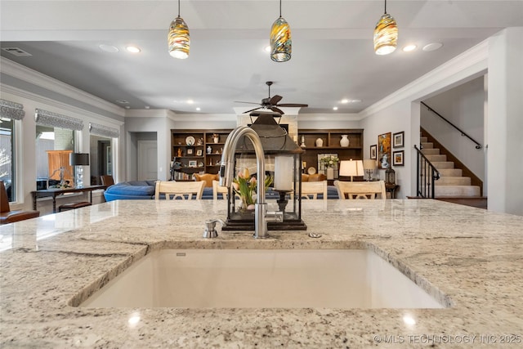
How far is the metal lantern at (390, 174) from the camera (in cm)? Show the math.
Edge pixels: (389, 165), (389, 184)
Physical span ≈ 39.9 cm
Span in the image = 184 − 165 = 19 px
Focal length ≈ 260 px
Distance from the camera = focal length × physical span ÷ span in the image = 260 × 39.9 ÷ 19 = 546.0 cm
